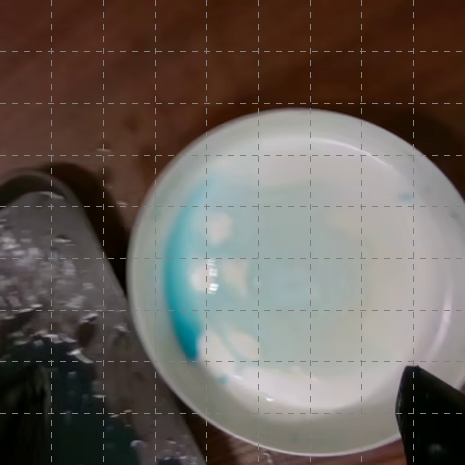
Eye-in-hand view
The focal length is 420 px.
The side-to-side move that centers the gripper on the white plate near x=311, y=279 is five centimetres right.
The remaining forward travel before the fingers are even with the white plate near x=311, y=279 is fourteen centimetres.
